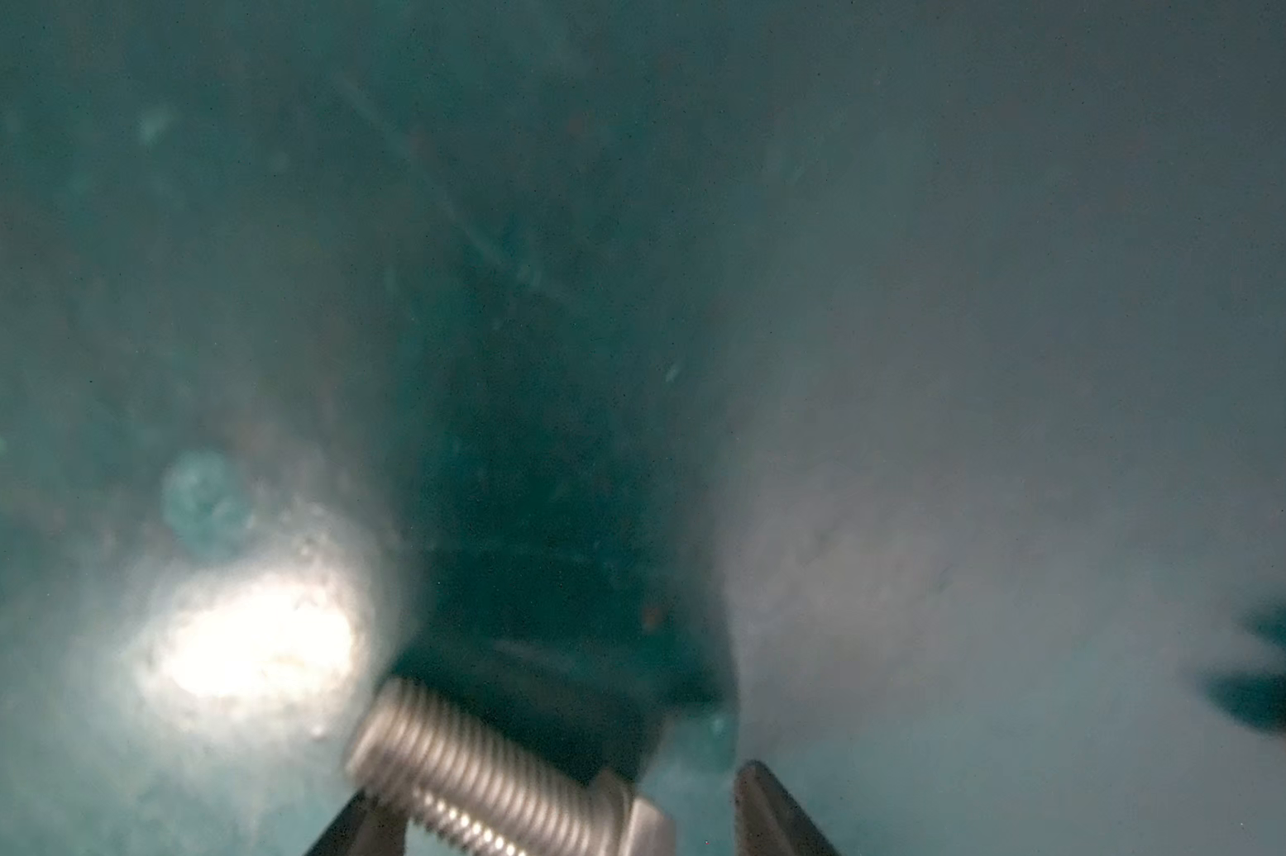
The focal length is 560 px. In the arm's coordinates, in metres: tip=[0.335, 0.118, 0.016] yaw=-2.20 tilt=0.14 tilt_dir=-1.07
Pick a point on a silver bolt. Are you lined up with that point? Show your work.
Silver bolt: pixel (583, 844)
Spot straight below the gripper: (561, 798)
Gap right in the image ≈ 0.002 m
Gap up in the image ≈ 0.003 m
Image right, in the arm's axes = (cos(yaw), sin(yaw)) = (cos(-2.20), sin(-2.20)) = (-0.589, -0.808)
Image up, in the arm's axes = (-sin(yaw), cos(yaw)) = (0.808, -0.589)
Move = gap right × image right + gap up × image up = 0.002 × (-0.589, -0.808) + 0.003 × (0.808, -0.589) = (0.001, -0.003) m
Goal = tip + move = (0.335, 0.118) + (0.001, -0.003) = (0.336, 0.115) m
Distance to move = √(0.001² + (-0.003)²) = 0.003 m
Lined up (within 0.02 m)? 0.003 < 0.02, so yes
